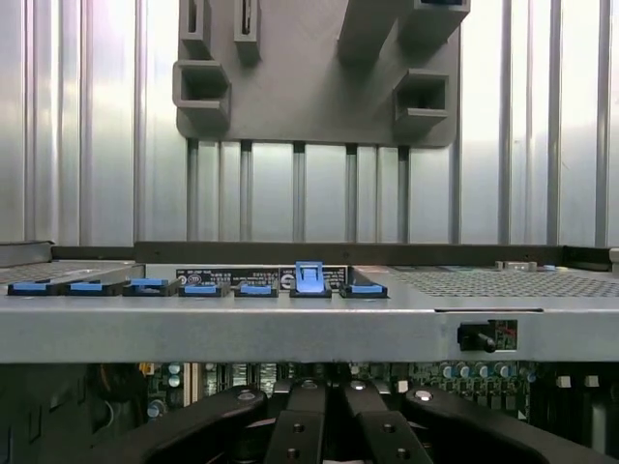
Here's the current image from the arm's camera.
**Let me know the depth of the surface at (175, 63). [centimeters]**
24.0 cm

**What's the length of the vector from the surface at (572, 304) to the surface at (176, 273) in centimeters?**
22.9 cm

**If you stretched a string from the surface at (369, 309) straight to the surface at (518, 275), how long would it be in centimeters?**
14.9 cm

